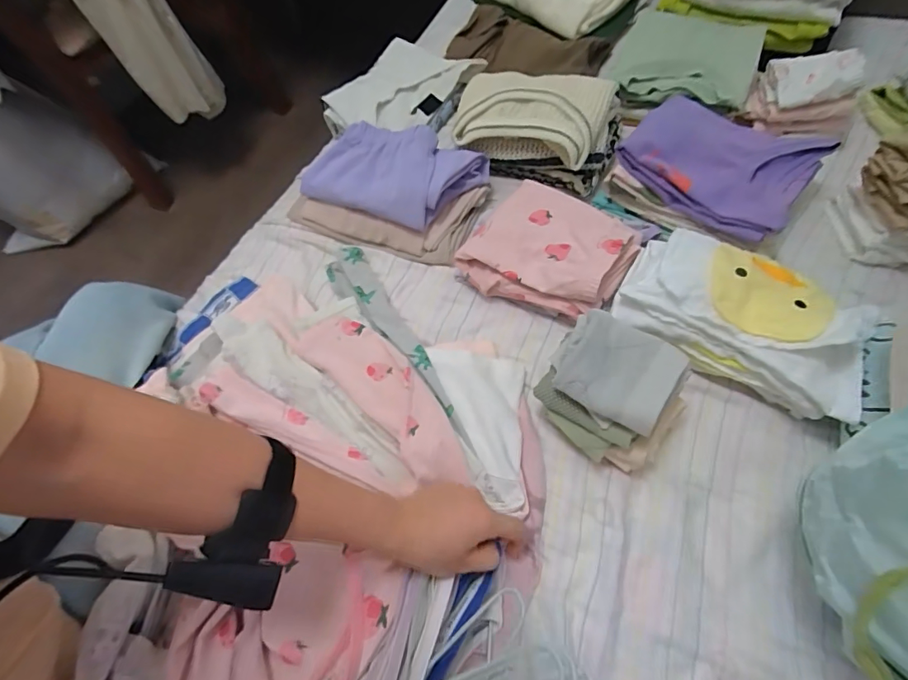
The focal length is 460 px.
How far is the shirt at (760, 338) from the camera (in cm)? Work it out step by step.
Opposite edges: (628, 271), (862, 381)
Real size ≈ 26.6 cm
Apparent size = √((862 − 628)² + (381 − 271)²) = 259 px
Distance from the camera = focal length × real size / apparent size = 460 × 26.6 / 259 = 47.2 cm
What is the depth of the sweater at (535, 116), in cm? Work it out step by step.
Opposite edges: (460, 104), (607, 127)
Real size ≈ 19.9 cm
Apparent size = √((607 − 460)² + (127 − 104)²) = 149 px
Distance from the camera = focal length × real size / apparent size = 460 × 19.9 / 149 = 61.4 cm
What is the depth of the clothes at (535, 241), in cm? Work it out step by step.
Opposite edges: (482, 222), (616, 290)
Real size ≈ 18.0 cm
Apparent size = √((616 − 482)² + (290 − 222)²) = 150 px
Distance from the camera = focal length × real size / apparent size = 460 × 18.0 / 150 = 55.2 cm
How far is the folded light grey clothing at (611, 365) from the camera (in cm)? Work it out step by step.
Opposite edges: (564, 337), (668, 400)
Real size ≈ 11.0 cm
Apparent size = √((668 − 564)² + (400 − 337)²) = 122 px
Distance from the camera = focal length × real size / apparent size = 460 × 11.0 / 122 = 41.5 cm
